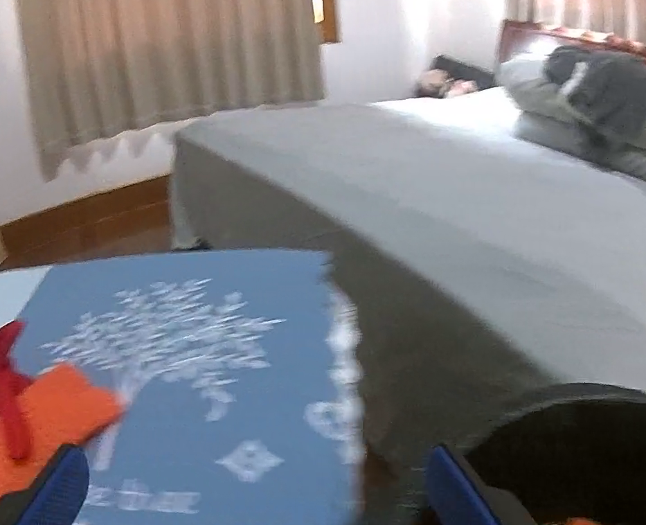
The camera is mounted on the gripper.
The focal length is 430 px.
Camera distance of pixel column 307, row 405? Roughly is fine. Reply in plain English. 27 centimetres, roughly.
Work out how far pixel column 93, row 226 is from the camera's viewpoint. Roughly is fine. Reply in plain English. I'd estimate 195 centimetres.
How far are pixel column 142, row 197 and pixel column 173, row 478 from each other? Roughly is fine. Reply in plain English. Estimated: 209 centimetres.
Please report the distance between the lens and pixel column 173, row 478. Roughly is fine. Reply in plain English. 21 centimetres, roughly.
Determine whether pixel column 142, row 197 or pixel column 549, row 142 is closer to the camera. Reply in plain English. Pixel column 549, row 142 is nearer the lens.
